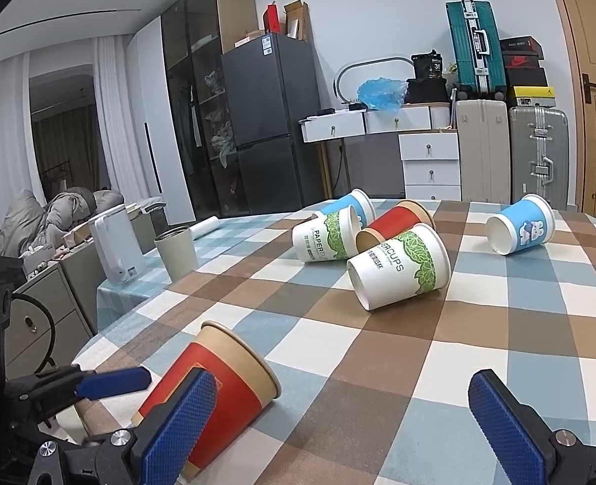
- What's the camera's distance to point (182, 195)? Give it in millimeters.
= 3960
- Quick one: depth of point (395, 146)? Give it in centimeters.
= 247.9
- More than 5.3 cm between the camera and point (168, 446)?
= yep
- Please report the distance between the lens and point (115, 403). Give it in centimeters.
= 22.7
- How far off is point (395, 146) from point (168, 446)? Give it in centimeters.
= 271.3
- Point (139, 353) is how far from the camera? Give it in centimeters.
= 30.3
